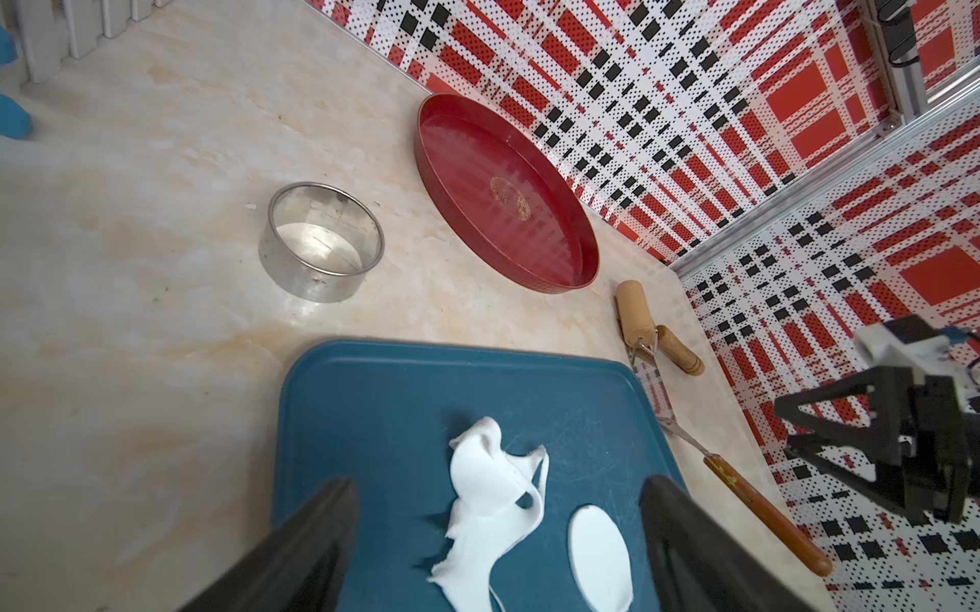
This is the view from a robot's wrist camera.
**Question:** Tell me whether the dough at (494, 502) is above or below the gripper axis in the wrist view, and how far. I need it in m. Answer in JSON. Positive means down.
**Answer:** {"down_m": 0.116}

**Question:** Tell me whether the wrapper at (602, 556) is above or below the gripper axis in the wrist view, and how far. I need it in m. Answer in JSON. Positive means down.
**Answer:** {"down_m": 0.185}

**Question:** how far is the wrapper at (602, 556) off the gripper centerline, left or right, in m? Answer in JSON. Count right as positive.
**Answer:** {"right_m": 0.080}

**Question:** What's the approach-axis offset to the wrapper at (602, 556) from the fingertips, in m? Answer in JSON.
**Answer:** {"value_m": 0.085}

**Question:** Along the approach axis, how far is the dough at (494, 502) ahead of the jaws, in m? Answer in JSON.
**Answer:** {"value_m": 0.078}

